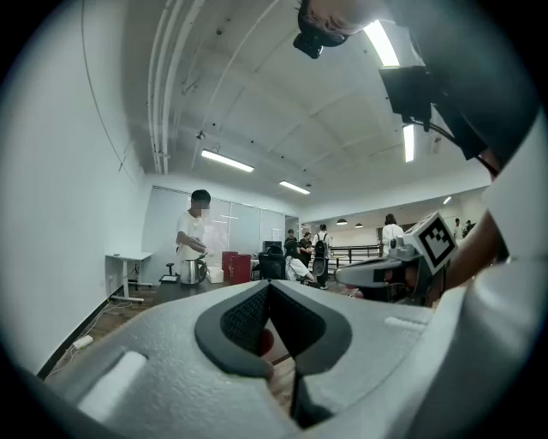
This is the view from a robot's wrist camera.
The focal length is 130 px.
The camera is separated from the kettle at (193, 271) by 0.93 m.
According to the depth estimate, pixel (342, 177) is 4.65 m from the camera.
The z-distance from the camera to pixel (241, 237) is 3.90 m.
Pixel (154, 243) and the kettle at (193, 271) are 2.62 m apart.
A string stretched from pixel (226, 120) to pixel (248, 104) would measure 0.68 m.
